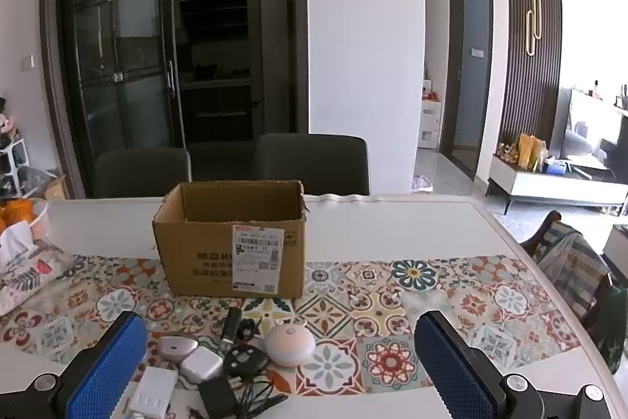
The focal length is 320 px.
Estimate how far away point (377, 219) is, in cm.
76.3
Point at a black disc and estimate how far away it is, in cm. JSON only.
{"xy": [246, 357], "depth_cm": 40.2}
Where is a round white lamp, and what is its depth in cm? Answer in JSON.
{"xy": [289, 345], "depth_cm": 41.4}
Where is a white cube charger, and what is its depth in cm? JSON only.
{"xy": [200, 364], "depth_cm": 39.0}
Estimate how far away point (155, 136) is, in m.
1.794
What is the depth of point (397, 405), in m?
0.351
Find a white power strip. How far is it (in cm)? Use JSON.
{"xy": [153, 392], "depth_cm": 35.7}
